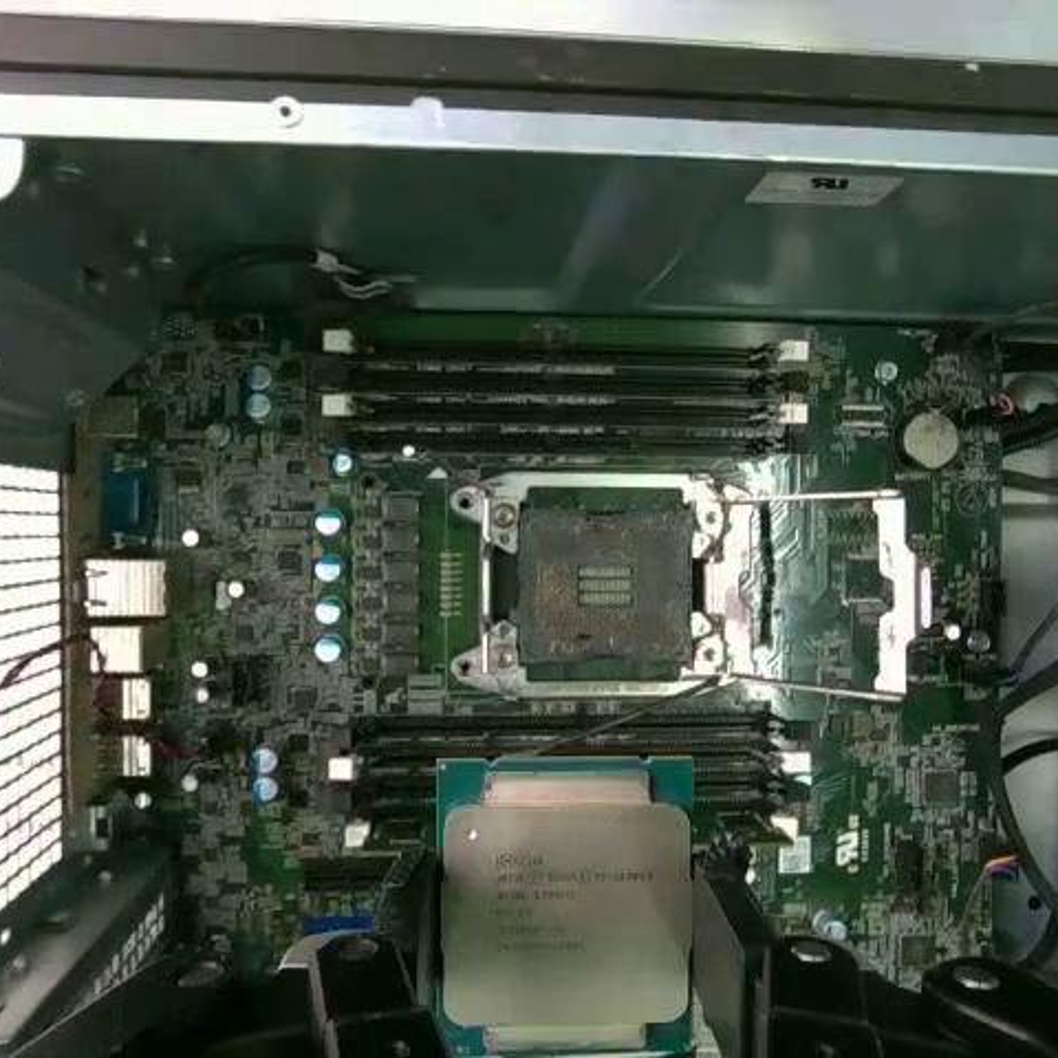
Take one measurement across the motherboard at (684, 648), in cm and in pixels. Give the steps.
Actual span ~ 29.6 cm
Edge pixels: (109, 631), (995, 658)
Span in pixels = sqrt((995 - 109)**2 + (658 - 631)**2) = 886 px
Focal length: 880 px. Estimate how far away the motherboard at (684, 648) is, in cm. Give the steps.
Depth = focal length * actual span / span in pixels = 880 * 29.6 / 886 = 29.4 cm
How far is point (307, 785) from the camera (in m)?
0.29
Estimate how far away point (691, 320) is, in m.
0.30
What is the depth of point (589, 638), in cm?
29.5
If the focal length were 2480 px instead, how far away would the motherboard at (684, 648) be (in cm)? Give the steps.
Depth = focal length * actual span / span in pixels = 2480 * 29.6 / 886 = 82.9 cm
